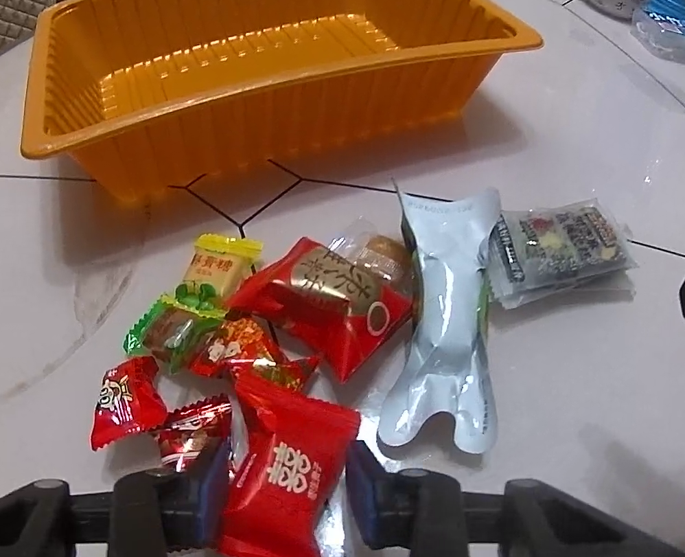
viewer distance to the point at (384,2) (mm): 362
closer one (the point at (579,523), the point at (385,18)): point at (579,523)
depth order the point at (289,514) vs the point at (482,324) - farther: point at (482,324)
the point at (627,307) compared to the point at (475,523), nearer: point at (475,523)
